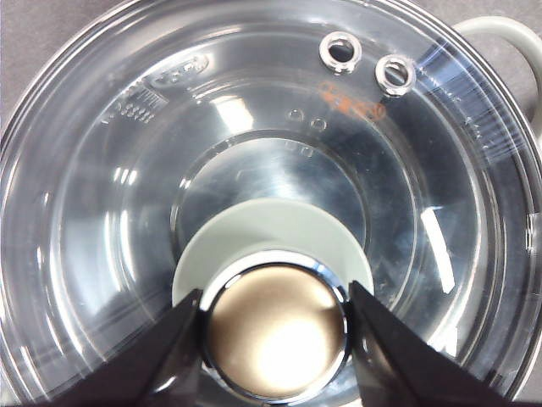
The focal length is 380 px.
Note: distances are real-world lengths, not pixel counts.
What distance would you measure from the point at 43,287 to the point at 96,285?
0.029 metres

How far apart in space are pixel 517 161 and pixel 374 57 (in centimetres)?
8.0

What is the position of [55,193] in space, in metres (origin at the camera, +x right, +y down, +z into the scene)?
(-0.102, -0.004, 0.174)

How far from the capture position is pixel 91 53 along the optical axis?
149 millimetres

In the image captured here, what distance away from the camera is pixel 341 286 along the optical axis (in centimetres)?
10.7

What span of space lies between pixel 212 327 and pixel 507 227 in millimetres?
144

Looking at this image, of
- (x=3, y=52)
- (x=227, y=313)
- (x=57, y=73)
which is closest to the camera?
(x=227, y=313)

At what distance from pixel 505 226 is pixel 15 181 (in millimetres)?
214

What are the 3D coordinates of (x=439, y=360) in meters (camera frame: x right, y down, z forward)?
(0.033, 0.033, 0.080)

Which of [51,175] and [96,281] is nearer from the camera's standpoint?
[51,175]

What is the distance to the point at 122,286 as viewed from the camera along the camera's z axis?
0.224 m

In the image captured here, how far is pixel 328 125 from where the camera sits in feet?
0.805

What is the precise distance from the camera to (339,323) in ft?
0.347

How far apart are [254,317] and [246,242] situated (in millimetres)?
25

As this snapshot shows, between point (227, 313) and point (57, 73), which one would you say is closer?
point (227, 313)

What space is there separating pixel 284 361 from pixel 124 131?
0.455 feet

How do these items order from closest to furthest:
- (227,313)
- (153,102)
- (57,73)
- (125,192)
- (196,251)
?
(227,313) → (196,251) → (57,73) → (153,102) → (125,192)

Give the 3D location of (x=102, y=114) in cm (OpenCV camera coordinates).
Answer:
(-8.0, -3.9, 17.1)

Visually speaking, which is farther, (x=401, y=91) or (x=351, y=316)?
(x=401, y=91)

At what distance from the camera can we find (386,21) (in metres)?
0.150

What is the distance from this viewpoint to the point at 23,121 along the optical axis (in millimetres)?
152

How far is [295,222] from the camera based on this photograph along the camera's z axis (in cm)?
12.6

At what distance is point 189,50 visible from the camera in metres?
0.162
